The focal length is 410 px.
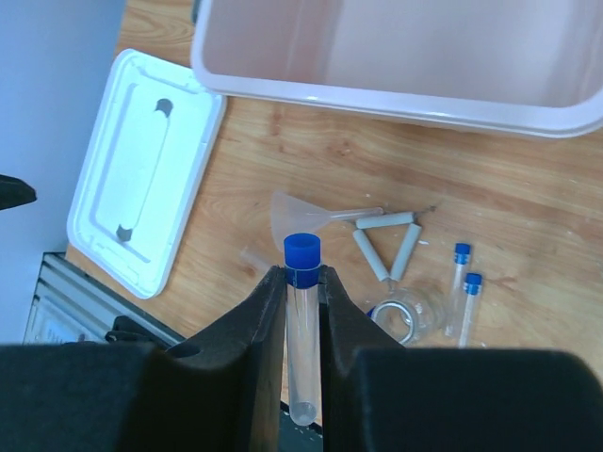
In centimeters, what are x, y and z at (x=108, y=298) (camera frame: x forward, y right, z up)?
(58.6, -27.3, -10.2)

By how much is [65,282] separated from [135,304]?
0.522 feet

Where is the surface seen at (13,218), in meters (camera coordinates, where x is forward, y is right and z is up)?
(0.619, -0.428, 0.011)

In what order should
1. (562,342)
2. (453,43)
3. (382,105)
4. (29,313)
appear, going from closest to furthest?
(382,105), (562,342), (453,43), (29,313)

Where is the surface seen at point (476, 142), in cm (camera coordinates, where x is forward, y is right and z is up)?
(34.4, 15.2, 7.3)

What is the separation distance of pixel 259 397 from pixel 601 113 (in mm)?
200

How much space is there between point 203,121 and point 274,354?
444 mm

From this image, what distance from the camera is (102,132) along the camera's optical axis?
0.59 metres

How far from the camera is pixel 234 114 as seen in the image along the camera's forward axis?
0.48m

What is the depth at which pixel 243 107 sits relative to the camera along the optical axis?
1.564 ft

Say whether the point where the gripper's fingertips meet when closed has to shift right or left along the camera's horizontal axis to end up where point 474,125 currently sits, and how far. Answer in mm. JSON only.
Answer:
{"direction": "right", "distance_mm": 91}

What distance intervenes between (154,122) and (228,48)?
25.5 centimetres

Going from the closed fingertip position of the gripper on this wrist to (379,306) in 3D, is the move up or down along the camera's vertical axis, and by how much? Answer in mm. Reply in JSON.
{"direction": "down", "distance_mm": 42}

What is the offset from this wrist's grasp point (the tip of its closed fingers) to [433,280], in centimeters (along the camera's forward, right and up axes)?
(20.9, 11.8, -3.0)

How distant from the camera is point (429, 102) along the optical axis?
21.9 centimetres

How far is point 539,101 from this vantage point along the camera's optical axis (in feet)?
1.04

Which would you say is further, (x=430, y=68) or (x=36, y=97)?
(x=36, y=97)

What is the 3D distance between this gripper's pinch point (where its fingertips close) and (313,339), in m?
0.02

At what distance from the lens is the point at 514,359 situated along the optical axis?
0.03m

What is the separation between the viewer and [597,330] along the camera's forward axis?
11.57 inches

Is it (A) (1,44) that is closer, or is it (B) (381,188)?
(B) (381,188)

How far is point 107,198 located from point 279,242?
0.34 m

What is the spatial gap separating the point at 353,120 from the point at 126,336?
404mm

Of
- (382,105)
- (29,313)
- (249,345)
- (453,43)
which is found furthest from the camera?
(29,313)

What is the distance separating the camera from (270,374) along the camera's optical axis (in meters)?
0.10

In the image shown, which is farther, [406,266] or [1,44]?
[1,44]

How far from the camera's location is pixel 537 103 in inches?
12.49
